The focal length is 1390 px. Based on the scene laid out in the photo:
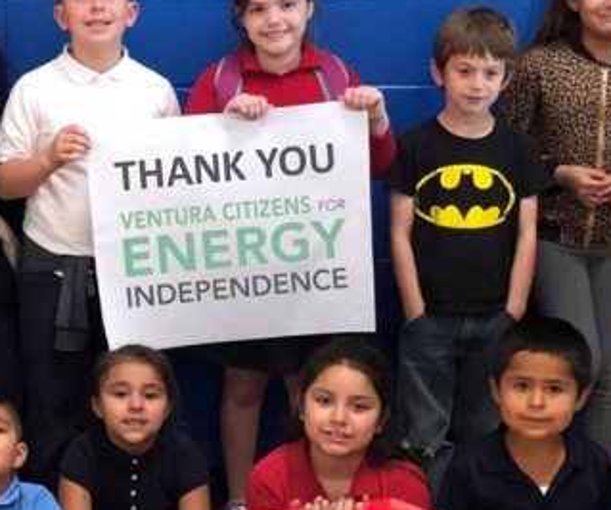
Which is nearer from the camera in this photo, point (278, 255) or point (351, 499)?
point (351, 499)

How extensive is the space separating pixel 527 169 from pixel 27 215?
1288 millimetres

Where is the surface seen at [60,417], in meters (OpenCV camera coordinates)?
(-0.65, 0.43, 3.66)

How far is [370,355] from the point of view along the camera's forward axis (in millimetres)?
3194

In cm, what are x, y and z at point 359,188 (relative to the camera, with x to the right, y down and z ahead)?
(14, -17, 355)

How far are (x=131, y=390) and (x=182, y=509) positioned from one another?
313 millimetres

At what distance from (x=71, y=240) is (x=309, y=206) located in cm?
61

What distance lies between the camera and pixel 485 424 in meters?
3.62

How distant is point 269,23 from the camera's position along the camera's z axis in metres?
3.48

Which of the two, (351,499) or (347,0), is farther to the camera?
(347,0)

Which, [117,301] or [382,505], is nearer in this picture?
[382,505]

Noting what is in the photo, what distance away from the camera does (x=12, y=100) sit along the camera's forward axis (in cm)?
353

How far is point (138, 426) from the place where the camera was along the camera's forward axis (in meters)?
3.21

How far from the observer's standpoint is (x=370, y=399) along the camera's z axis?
10.3 feet

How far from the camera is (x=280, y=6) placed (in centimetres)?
347

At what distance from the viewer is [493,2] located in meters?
3.83

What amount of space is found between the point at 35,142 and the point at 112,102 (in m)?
0.22

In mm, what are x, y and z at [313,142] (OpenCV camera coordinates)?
(19, -283, 3525)

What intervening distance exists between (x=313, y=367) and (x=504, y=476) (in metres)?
0.50

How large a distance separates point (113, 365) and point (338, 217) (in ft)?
2.36

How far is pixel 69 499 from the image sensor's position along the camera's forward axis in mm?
3229
